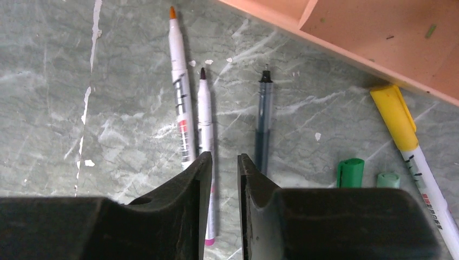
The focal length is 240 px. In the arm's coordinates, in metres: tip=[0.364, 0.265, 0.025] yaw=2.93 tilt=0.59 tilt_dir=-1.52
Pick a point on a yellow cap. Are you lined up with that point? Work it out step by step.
Yellow cap: at (386, 95)
Going straight down, the gripper lands at: (229, 148)
Gap right in the image ≈ 0.089 m
Gap up in the image ≈ 0.042 m
Image right, in the arm's axes = (cos(yaw), sin(yaw)) = (cos(2.93), sin(2.93)) = (-0.978, 0.210)
Image up, in the arm's axes = (-sin(yaw), cos(yaw)) = (-0.210, -0.978)
Move = gap right · image right + gap up · image up = 0.089 · (-0.978, 0.210) + 0.042 · (-0.210, -0.978) = (-0.096, -0.022) m
Target = tip + move = (0.364, 0.265) + (-0.096, -0.022) = (0.268, 0.243) m
Length of the move = √((-0.096)² + (-0.022)²) = 0.098 m
Lined up (within 0.02 m)? 0.098 ≥ 0.02, so no
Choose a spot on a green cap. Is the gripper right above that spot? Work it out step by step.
Green cap: at (349, 175)
Going straight down, the gripper lands at: (229, 148)
Gap right in the image ≈ 0.078 m
Gap up in the image ≈ -0.010 m
Image right, in the arm's axes = (cos(yaw), sin(yaw)) = (cos(2.93), sin(2.93)) = (-0.978, 0.210)
Image up, in the arm's axes = (-sin(yaw), cos(yaw)) = (-0.210, -0.978)
Move = gap right · image right + gap up · image up = 0.078 · (-0.978, 0.210) + (-0.010) · (-0.210, -0.978) = (-0.074, 0.026) m
Target = tip + move = (0.364, 0.265) + (-0.074, 0.026) = (0.290, 0.291) m
Length of the move = √((-0.074)² + 0.026²) = 0.078 m
Lined up (within 0.02 m)? 0.078 ≥ 0.02, so no
